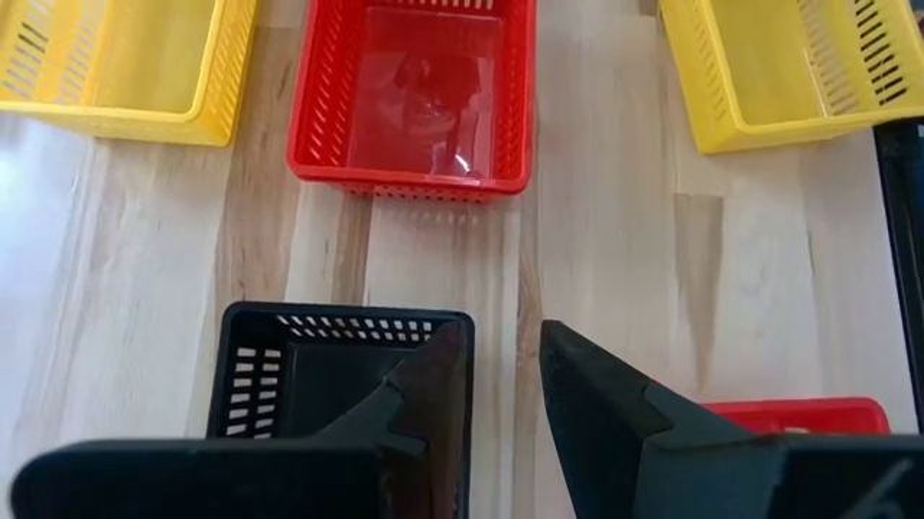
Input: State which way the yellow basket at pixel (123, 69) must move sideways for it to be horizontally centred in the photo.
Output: Right
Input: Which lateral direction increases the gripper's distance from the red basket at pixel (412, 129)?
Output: Right
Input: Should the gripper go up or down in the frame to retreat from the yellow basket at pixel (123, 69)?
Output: Down
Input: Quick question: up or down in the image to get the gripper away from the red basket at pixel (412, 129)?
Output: Down
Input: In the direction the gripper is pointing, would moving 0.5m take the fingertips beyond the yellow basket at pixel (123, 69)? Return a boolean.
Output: True
